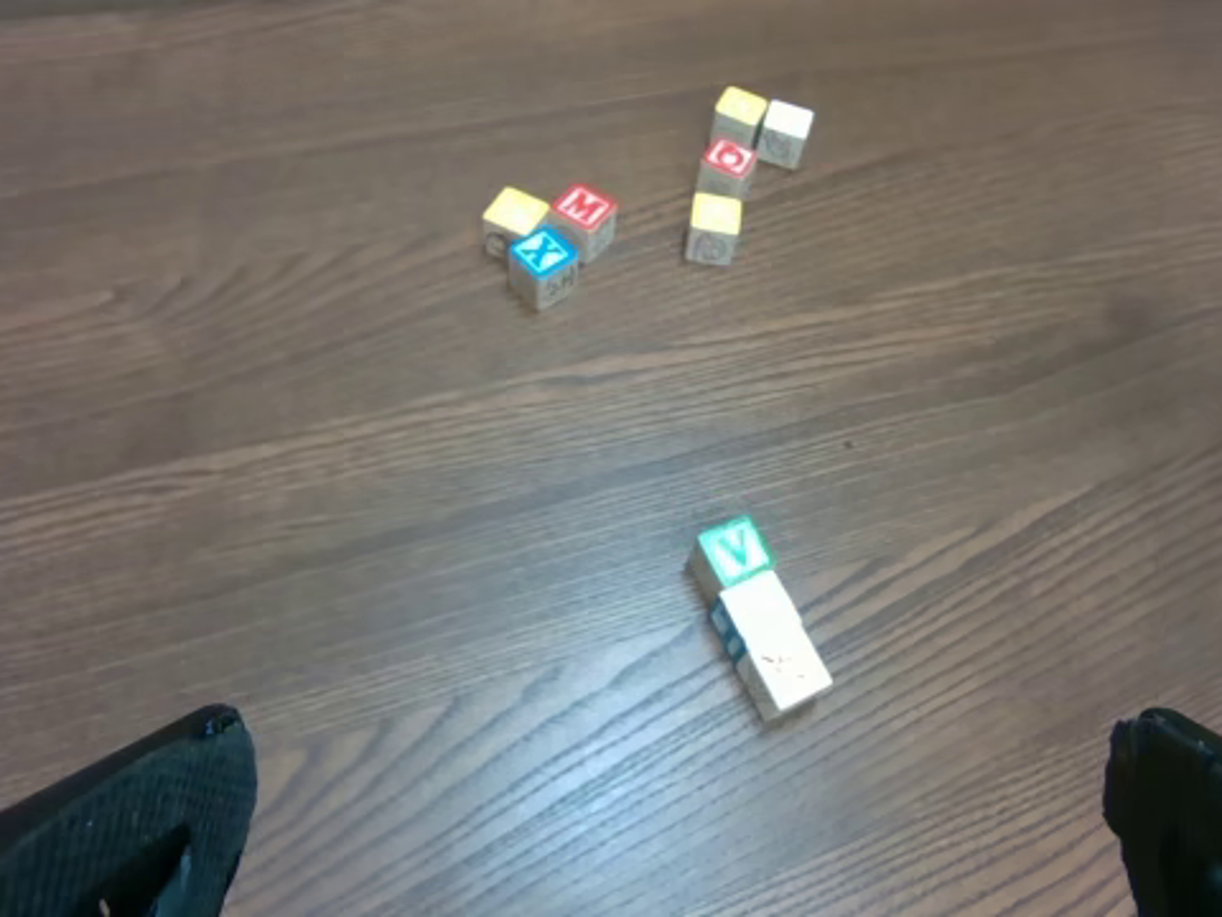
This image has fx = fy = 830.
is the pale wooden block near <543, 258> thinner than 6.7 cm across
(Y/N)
Y.
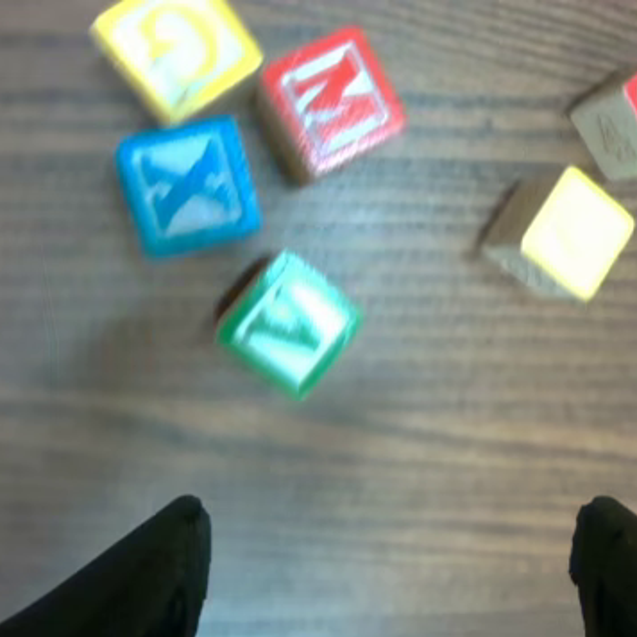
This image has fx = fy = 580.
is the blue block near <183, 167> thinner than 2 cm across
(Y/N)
N.
